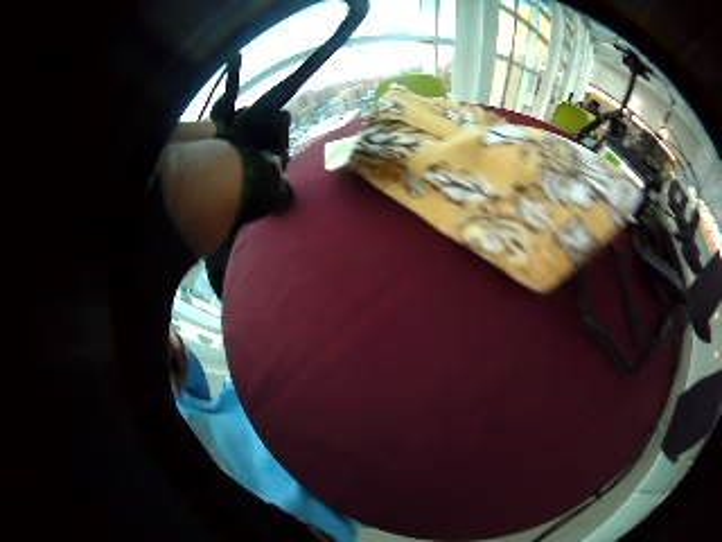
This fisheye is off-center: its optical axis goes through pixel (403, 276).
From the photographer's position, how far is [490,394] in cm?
8.2

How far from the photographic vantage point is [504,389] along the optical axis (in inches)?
3.21

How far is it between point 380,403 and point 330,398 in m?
0.037

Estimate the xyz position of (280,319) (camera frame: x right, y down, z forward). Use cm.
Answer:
(-11.1, 3.9, 13.1)

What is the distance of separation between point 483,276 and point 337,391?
13.1 cm

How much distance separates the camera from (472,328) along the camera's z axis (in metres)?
0.103

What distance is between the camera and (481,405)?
80 mm

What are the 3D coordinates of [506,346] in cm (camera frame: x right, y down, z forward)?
(6.5, 4.4, 9.3)

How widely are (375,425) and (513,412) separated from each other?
86 millimetres

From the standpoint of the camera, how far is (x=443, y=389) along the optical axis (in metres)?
0.090

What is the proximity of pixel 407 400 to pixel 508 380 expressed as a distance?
6.4cm

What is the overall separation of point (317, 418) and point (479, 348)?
12.4 cm

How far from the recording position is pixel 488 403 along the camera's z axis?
0.080 meters

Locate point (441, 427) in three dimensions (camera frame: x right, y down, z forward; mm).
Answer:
(22, 90, 78)

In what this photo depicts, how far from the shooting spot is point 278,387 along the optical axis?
0.339 feet

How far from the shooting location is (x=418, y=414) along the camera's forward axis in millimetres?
85

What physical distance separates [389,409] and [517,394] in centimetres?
8.1

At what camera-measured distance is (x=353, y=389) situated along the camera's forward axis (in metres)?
0.098
